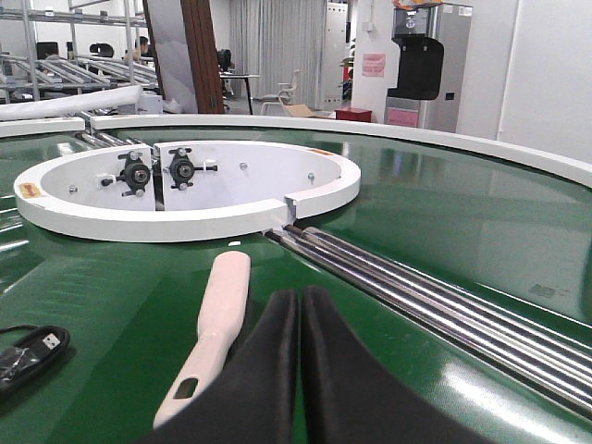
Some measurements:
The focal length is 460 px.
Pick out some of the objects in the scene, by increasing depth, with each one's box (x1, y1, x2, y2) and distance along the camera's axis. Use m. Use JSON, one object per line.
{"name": "pink elongated object", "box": [154, 251, 251, 428], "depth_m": 0.357}
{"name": "metal rod", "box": [278, 234, 592, 417], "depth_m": 0.422}
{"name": "white curved frame", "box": [14, 142, 361, 242], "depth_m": 0.662}
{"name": "white curved frame", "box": [91, 115, 592, 188], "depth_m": 1.043}
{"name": "white curved frame", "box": [0, 117, 85, 138], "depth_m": 1.342}

